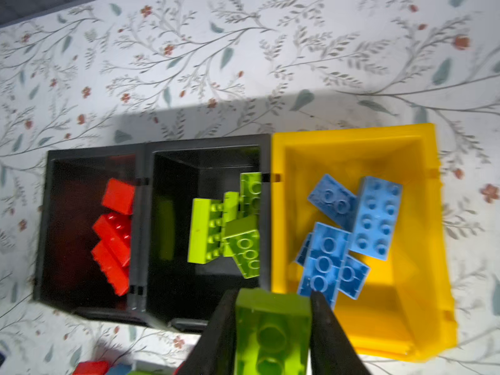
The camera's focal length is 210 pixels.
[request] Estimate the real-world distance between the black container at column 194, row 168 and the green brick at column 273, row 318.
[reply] roughly 8.4 in
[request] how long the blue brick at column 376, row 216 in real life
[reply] Estimated 2.5 in.
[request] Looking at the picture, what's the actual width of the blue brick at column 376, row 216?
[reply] 1.3 in or so.
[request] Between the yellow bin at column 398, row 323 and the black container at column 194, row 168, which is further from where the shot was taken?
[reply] I'd go with the black container.
